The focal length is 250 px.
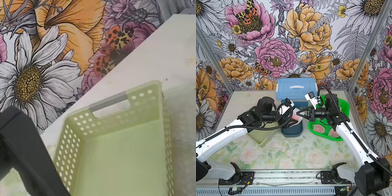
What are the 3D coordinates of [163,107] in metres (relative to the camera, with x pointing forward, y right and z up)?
(0.476, 0.101, -0.021)

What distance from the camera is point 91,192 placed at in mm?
502

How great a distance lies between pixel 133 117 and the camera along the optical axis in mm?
573

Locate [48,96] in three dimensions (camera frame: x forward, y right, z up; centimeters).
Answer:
(78.2, -15.6, 0.4)

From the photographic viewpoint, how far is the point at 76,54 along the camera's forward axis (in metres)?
0.789

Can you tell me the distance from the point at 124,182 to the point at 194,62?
0.306 metres

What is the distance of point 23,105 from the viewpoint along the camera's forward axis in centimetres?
75.0

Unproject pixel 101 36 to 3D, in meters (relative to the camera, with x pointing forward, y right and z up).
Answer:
(0.812, -0.001, 0.162)

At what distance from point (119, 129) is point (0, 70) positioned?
0.363 meters

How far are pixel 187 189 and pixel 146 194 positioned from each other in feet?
0.199

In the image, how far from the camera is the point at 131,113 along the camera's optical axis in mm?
568

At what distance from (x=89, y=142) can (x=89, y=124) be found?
0.044 meters

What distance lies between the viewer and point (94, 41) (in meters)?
0.805

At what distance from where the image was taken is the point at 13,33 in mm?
684

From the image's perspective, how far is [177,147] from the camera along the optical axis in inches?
19.86

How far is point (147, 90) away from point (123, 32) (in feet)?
1.136

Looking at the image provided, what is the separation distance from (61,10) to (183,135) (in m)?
0.439

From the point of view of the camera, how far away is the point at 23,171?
146 millimetres
